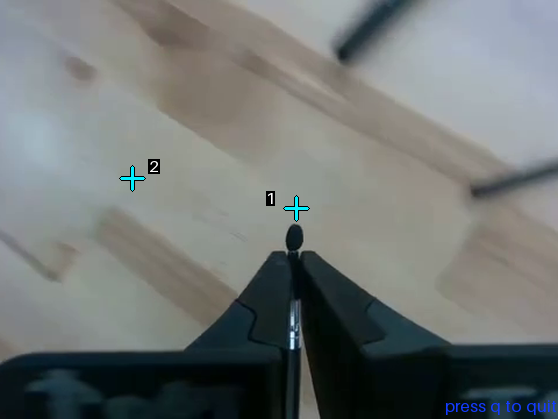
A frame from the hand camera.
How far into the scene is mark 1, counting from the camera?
Approximately 15.9 centimeters

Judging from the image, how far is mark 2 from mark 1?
Approximately 7.4 centimeters

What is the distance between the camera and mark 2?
Approximately 16.7 centimeters

